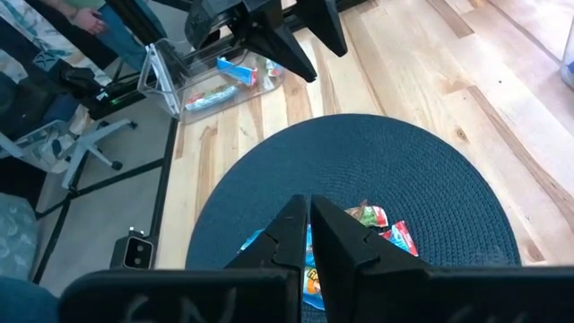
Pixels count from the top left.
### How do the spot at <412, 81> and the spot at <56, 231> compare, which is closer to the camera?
the spot at <412, 81>

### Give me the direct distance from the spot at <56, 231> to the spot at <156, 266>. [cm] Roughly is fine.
204 centimeters

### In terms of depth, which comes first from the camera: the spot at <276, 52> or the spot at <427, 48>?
the spot at <276, 52>

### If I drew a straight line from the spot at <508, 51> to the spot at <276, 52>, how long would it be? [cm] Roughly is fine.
34 centimeters

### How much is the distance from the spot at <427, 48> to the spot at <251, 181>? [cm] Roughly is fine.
34 centimeters

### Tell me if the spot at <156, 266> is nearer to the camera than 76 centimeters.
yep

